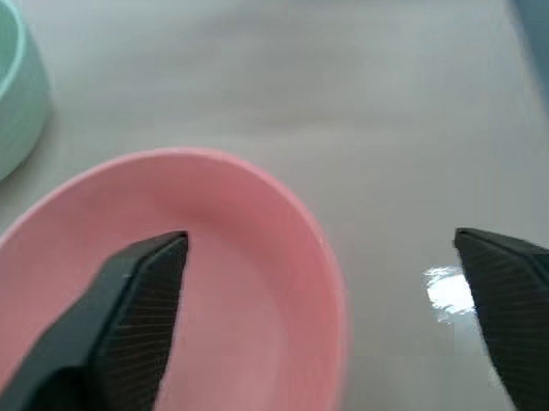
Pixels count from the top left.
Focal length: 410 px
Is the spot at 496,54 more in the foreground than the spot at 508,352?
no
Depth of the spot at 232,404 from the viewer? A rough figure will do. Say it as you would aloud.
sixteen centimetres
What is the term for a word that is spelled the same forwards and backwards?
Such a word is called a palindrome.
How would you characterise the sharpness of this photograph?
The photograph is rather soft and slightly blurred, with little fine detail visible.
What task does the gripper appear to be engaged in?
The gripper appears to be positioning its fingers on either side of the rim of a pink bowl, possibly in order to pick it up.
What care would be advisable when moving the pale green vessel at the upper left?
It should be held gently but securely and kept upright, as it may be breakable or have contents that are out of view.
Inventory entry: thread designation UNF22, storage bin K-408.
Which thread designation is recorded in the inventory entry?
The recorded thread designation is UNF22.
closest to cam between the spot at 521,361 and the pink bowl at pixel 246,299?
the spot at 521,361
